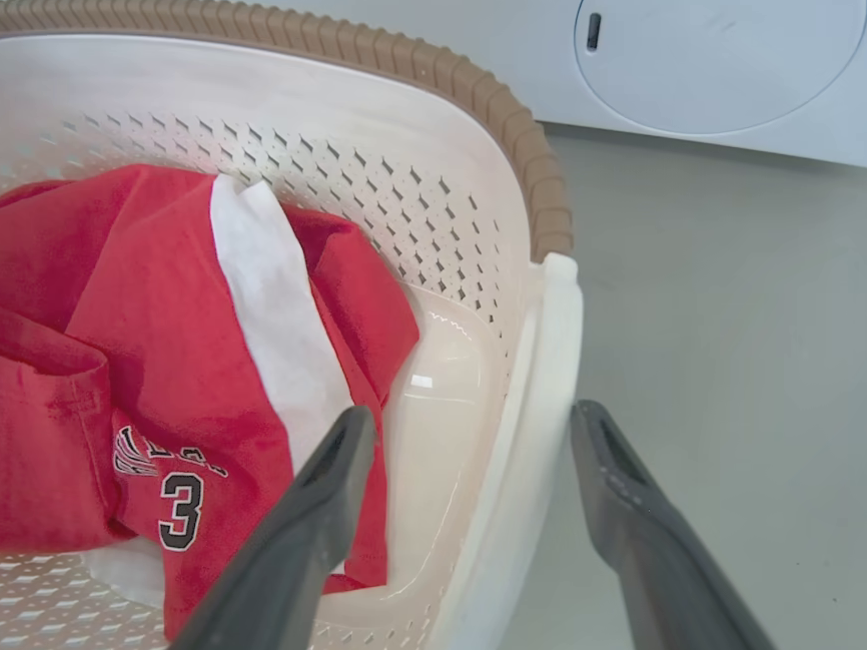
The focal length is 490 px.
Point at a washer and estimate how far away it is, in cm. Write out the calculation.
Position in the image: (723, 54)
Edge pixels: (577, 53), (853, 53)
Size in the image = 853 − 577 = 276 px
Actual size ≈ 10.6 cm
Depth = focal length × actual size ÷ size in the image = 490 × 10.6 ÷ 276 = 18.8 cm
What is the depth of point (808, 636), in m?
0.22
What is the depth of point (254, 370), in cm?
19.9
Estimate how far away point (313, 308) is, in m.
0.21
